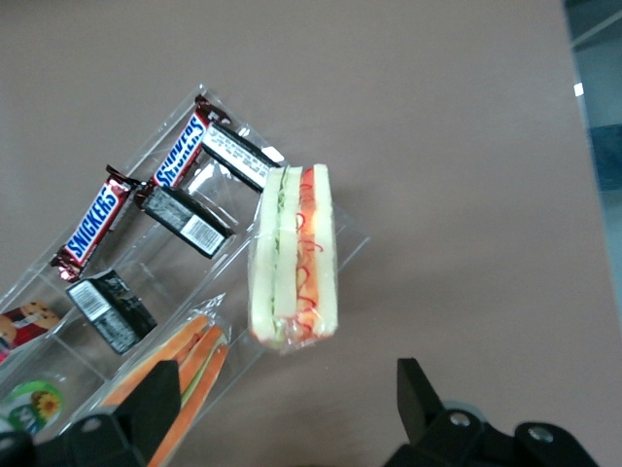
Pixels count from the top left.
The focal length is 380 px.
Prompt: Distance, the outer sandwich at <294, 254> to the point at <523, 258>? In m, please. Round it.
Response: approx. 0.36 m

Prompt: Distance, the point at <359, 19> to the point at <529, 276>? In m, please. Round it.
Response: approx. 0.39 m

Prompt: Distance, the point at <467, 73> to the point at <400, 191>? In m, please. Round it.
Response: approx. 0.17 m

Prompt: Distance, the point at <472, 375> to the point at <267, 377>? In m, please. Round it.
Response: approx. 0.27 m

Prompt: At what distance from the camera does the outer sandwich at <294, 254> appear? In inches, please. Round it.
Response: approx. 10 in

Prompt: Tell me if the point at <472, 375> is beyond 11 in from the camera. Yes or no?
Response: yes

